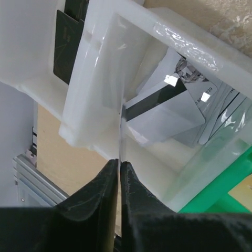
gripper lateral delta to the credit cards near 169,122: right 4.6 centimeters
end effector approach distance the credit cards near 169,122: 7.5 centimeters
